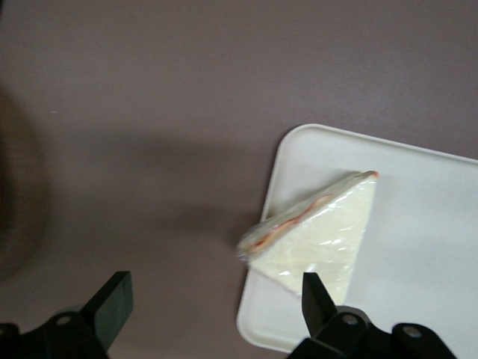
Input: Should the end effector go left or right so it's aligned with the sandwich @ <317, 235>?
Output: right
Input: Looking at this frame, how far are the fingertips from the tray @ <419, 247>?
Output: 263 millimeters
Input: How far should I advance the hand so its fingertips are level with the sandwich @ <317, 235>?
Output: 132 millimeters
